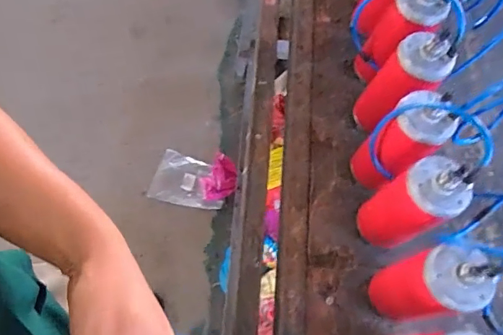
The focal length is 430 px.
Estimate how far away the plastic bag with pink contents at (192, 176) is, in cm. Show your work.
Edge pixels: (150, 182), (237, 182)
True span ≈ 30.1 cm
Span in the image = 237 − 150 = 87 px
Depth = focal length × true span / span in the image = 430 × 30.1 / 87 = 148.8 cm
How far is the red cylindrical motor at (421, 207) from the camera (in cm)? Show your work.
Edge pixels: (363, 239), (466, 168)
True span ≈ 17.0 cm
Span in the image = √((466 − 363)² + (239 − 168)²) = 125 px
Depth = focal length × true span / span in the image = 430 × 17.0 / 125 = 58.5 cm
